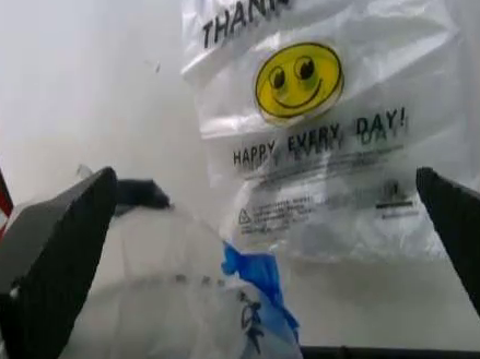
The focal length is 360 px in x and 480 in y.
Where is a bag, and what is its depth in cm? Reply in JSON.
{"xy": [323, 39], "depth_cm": 38.6}
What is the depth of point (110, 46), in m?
0.601
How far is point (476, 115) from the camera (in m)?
0.388
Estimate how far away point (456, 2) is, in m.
0.340
